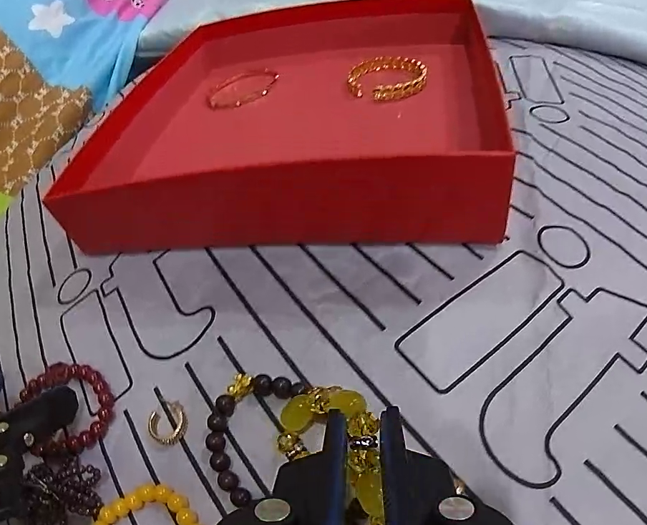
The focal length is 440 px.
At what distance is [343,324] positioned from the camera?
18.0cm

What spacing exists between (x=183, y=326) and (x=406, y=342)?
10.2 cm

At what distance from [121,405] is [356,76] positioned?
27.1cm

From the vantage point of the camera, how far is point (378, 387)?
15.9cm

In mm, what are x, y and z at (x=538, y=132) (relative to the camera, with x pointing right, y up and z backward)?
(127, 82, -238)

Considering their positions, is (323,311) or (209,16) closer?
(323,311)

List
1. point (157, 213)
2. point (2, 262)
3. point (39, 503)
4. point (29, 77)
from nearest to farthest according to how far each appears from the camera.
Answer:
point (39, 503) → point (157, 213) → point (2, 262) → point (29, 77)

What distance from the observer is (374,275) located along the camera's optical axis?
193 millimetres

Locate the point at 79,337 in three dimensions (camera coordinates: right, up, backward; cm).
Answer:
(-13.2, -3.6, -21.0)

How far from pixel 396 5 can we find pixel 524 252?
25.1cm

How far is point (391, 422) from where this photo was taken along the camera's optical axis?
0.100 meters

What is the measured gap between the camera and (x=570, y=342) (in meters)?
0.152

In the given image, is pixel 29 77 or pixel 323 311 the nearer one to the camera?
pixel 323 311

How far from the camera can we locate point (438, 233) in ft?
0.621

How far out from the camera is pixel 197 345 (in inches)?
7.46

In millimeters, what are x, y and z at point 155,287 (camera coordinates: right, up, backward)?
(-87, -11, -218)

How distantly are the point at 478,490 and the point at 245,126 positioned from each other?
0.268 metres

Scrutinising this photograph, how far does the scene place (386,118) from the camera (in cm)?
27.1

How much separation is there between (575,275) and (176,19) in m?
0.487

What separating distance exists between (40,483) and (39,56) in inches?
18.80

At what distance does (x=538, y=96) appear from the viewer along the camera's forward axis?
26.4 centimetres

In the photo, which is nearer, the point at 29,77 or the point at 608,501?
the point at 608,501

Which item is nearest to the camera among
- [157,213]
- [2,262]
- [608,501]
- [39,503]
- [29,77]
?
[608,501]
